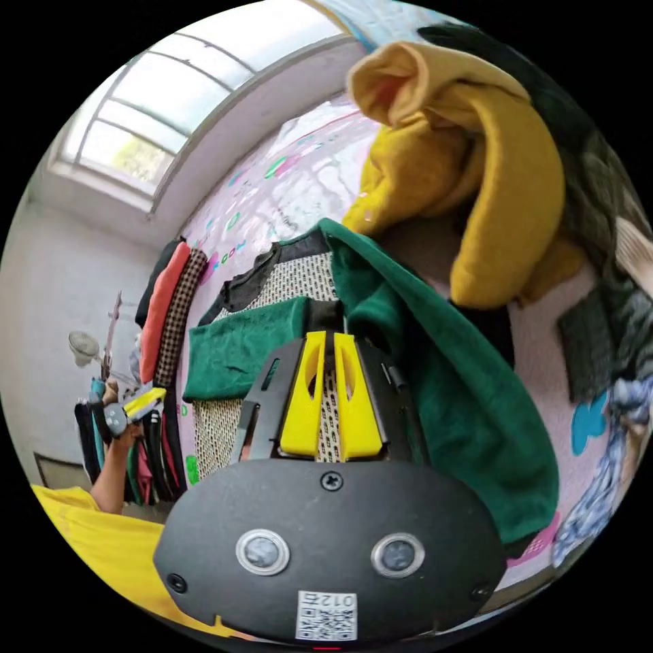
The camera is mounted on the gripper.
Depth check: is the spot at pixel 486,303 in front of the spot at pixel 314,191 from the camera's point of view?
yes
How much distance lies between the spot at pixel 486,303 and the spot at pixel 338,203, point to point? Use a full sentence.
The direct distance between the spot at pixel 486,303 and the spot at pixel 338,203 works out to 37.0cm.
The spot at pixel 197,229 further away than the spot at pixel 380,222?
yes
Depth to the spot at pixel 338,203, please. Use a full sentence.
In camera coordinates, the spot at pixel 338,203 has a depth of 36.6cm.
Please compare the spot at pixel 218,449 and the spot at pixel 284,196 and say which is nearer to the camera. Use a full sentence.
In the comparison between the spot at pixel 218,449 and the spot at pixel 284,196, the closer to the camera is the spot at pixel 218,449.
